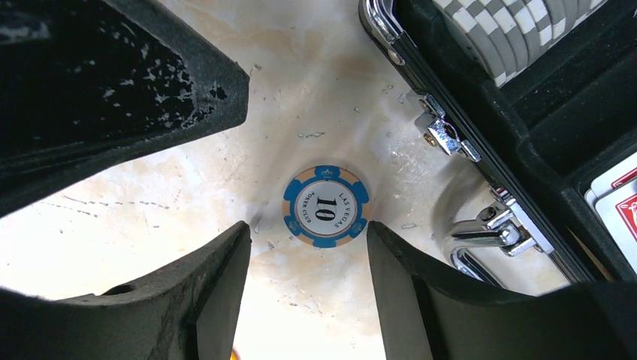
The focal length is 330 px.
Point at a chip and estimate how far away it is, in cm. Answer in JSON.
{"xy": [326, 196], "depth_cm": 14.8}
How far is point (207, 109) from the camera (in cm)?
6.3
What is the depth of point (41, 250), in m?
0.162
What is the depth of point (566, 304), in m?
0.037
